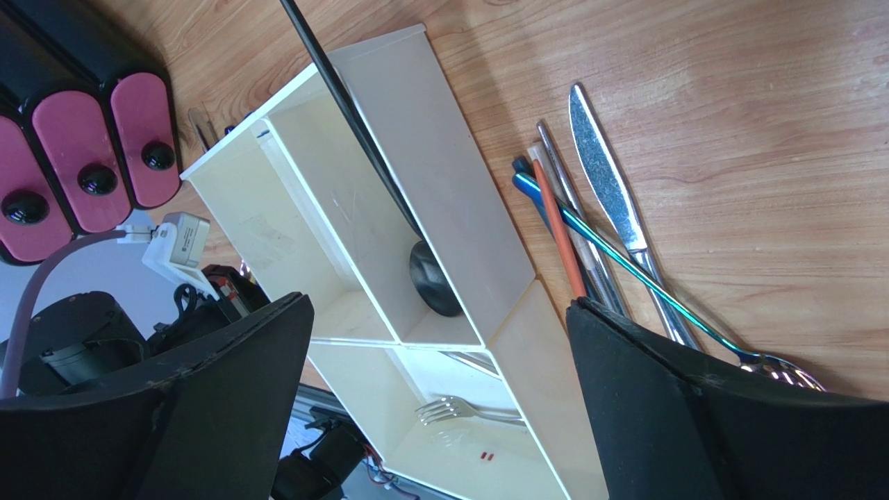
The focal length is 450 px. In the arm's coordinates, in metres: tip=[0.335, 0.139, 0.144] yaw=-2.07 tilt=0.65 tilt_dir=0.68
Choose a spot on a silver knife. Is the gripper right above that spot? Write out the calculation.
Silver knife: pixel (597, 160)
Going straight down, the gripper lands at: (579, 159)
Offset right in the picture ≈ 0.010 m
Offset up in the picture ≈ 0.002 m
Picture right, in the arm's axes = (cos(yaw), sin(yaw)) = (cos(-2.07), sin(-2.07)) = (-0.479, -0.878)
Picture up, in the arm's axes = (-sin(yaw), cos(yaw)) = (0.878, -0.479)
Move = offset right × picture right + offset up × picture up = 0.010 × (-0.479, -0.878) + 0.002 × (0.878, -0.479) = (-0.003, -0.010) m
Goal = tip + move = (0.335, 0.139) + (-0.003, -0.010) = (0.332, 0.129) m
Length of the move = √((-0.003)² + (-0.010)²) = 0.010 m
Lined up (within 0.02 m)? 0.010 < 0.02, so yes
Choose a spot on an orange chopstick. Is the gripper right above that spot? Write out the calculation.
Orange chopstick: pixel (560, 233)
Going straight down, the gripper lands at: (579, 159)
Offset right in the picture ≈ 0.001 m
Offset up in the picture ≈ -0.041 m
Picture right, in the arm's axes = (cos(yaw), sin(yaw)) = (cos(-2.07), sin(-2.07)) = (-0.479, -0.878)
Picture up, in the arm's axes = (-sin(yaw), cos(yaw)) = (0.878, -0.479)
Move = offset right × picture right + offset up × picture up = 0.001 × (-0.479, -0.878) + (-0.041) × (0.878, -0.479) = (-0.036, 0.019) m
Goal = tip + move = (0.335, 0.139) + (-0.036, 0.019) = (0.299, 0.158) m
Length of the move = √((-0.036)² + 0.019²) = 0.041 m
Lined up (within 0.02 m)? 0.041 ≥ 0.02, so no
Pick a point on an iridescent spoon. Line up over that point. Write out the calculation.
Iridescent spoon: pixel (764, 363)
Going straight down, the gripper lands at: (579, 159)
Offset right in the picture ≈ 0.115 m
Offset up in the picture ≈ -0.082 m
Picture right, in the arm's axes = (cos(yaw), sin(yaw)) = (cos(-2.07), sin(-2.07)) = (-0.479, -0.878)
Picture up, in the arm's axes = (-sin(yaw), cos(yaw)) = (0.878, -0.479)
Move = offset right × picture right + offset up × picture up = 0.115 × (-0.479, -0.878) + (-0.082) × (0.878, -0.479) = (-0.127, -0.062) m
Goal = tip + move = (0.335, 0.139) + (-0.127, -0.062) = (0.208, 0.077) m
Length of the move = √((-0.127)² + (-0.062)²) = 0.141 m
Lined up before moving (within 0.02 m)? 0.141 ≥ 0.02, so no
